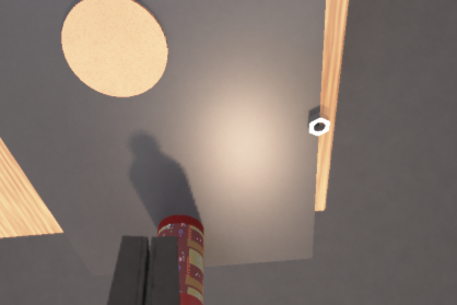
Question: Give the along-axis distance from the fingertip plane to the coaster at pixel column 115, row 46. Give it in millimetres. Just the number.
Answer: 258

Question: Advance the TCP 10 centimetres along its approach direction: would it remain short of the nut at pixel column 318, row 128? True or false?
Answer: True.

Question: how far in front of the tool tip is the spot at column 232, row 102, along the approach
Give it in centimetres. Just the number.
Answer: 25.7

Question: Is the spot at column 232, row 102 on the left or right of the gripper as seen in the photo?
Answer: right

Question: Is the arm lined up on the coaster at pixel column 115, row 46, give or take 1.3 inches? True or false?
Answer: False.

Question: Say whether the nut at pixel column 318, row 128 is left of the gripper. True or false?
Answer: False.

